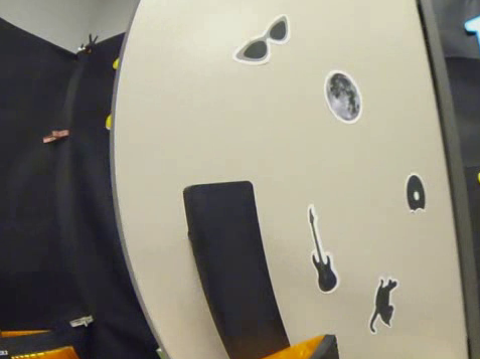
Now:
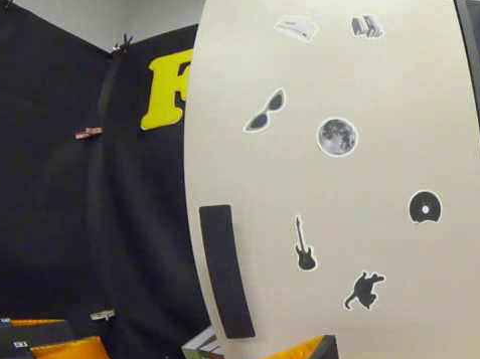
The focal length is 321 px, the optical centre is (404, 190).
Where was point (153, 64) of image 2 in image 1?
[117, 62]
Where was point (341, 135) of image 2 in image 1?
moved
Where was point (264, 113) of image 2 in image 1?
moved
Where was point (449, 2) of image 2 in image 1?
out of view
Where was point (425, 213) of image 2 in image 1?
moved
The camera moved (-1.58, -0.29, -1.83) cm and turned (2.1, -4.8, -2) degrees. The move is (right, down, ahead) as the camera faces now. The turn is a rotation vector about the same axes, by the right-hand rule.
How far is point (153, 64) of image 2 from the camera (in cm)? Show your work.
In image 1: (117, 62)
Lens distortion: too large to triangulate
Estimated depth: about 74.9 cm
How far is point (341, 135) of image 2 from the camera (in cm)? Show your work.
In image 1: it moved, so can't triangulate
Estimated depth: about 30.4 cm
